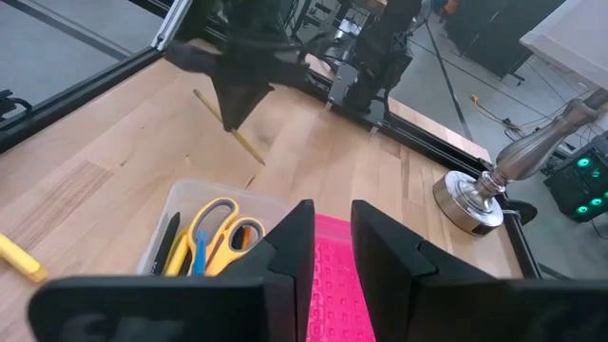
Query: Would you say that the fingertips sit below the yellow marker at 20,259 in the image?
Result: no
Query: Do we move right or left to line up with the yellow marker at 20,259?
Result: left
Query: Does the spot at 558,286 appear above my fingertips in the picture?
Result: no
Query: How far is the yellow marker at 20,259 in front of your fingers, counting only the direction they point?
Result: 104 mm
